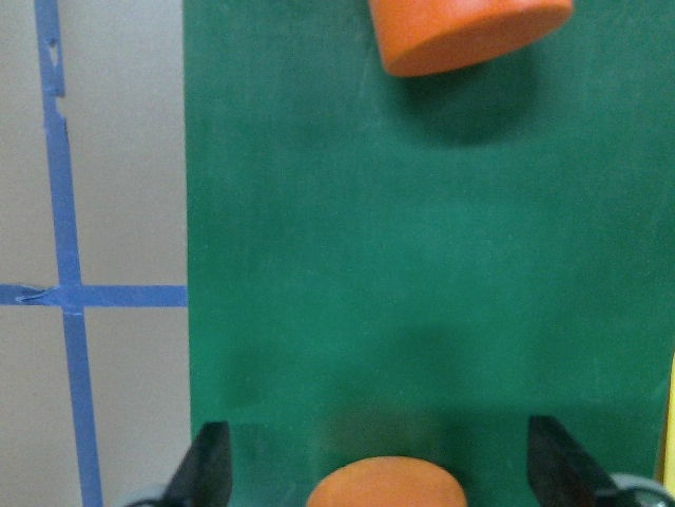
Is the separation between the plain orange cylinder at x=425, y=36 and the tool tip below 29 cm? Yes
